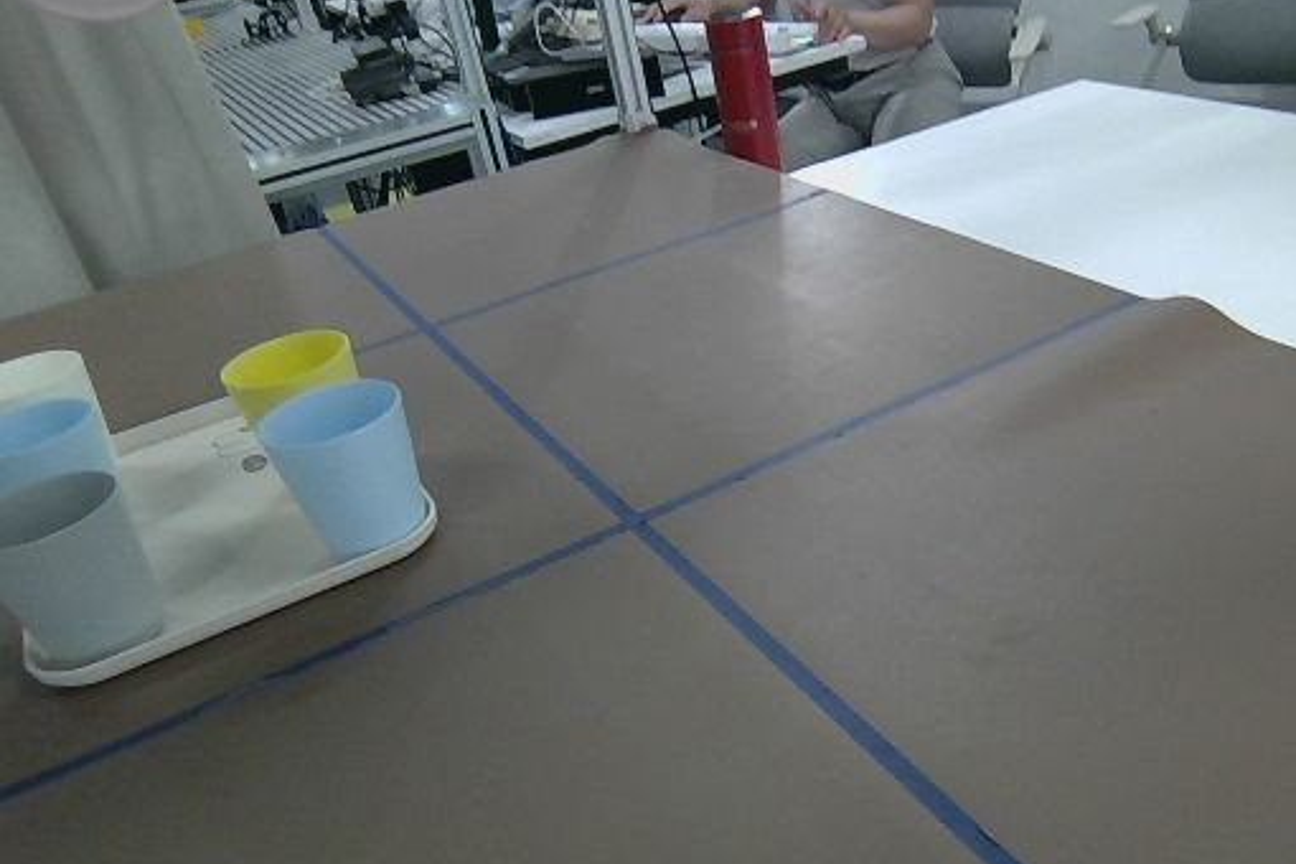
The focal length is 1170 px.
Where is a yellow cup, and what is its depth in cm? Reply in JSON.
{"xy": [273, 372], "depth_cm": 74.1}
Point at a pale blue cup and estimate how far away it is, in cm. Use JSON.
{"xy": [336, 443], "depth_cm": 61.3}
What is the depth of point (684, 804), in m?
0.477
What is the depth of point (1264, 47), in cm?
251.5
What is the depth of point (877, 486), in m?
0.661
